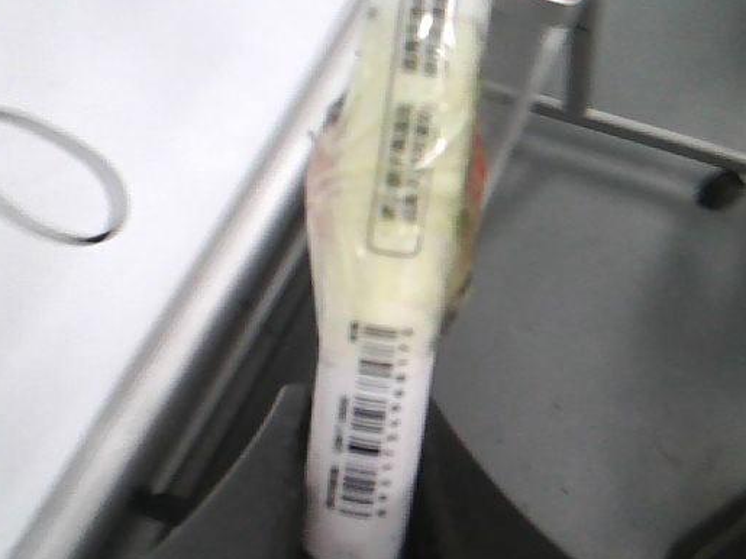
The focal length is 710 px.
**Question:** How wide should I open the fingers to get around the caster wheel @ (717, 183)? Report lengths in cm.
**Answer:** around 5.5 cm

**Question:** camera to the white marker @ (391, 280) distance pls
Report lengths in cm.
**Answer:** around 8.1 cm

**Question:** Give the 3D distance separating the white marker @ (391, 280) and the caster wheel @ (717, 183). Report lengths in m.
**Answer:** around 1.211 m

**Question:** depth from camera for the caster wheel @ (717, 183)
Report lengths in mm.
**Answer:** around 1145 mm

